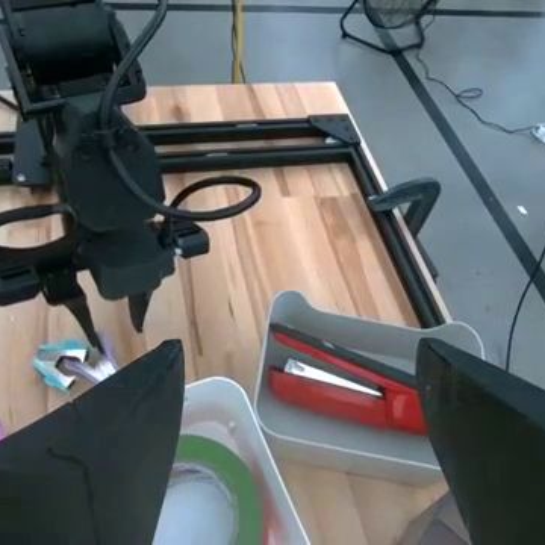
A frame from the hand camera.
**Question:** Work out how much the end effector should move sideways and vertically to point at the red stapler at [342, 385]. Reply in plain English.
**Answer:** Move the gripper 6.4 cm to the right and 19.4 cm down.

**Question:** What distance separates the red stapler at [342, 385] from the camera? Reply in plain English.
**Answer:** 44.4 cm.

